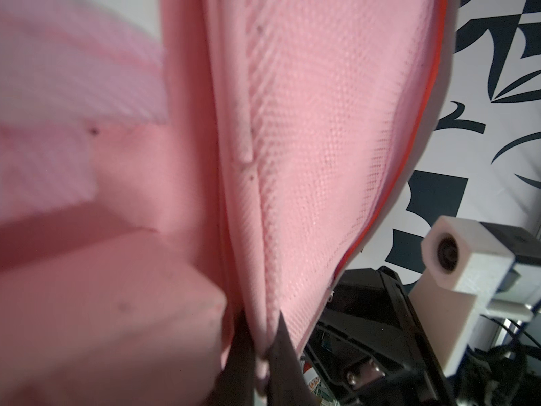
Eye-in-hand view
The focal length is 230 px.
Compute the depth of pixel (376,86) in camera coordinates.
(A) 7.6 centimeters (B) 4.1 centimeters
(A)
What depth would a depth sensor at the camera report for pixel (479,140)?
(A) 55.0 centimeters (B) 96.4 centimeters
(A)
In this picture, how far from the camera is pixel (486,113)?
(A) 18.1 centimeters (B) 53.5 centimeters (C) 31.1 centimeters
(B)
what is distance of pixel (237,330) to the camera
(A) 3.6 centimeters (B) 7.9 centimeters (C) 17.1 centimeters (D) 37.1 centimeters
(B)
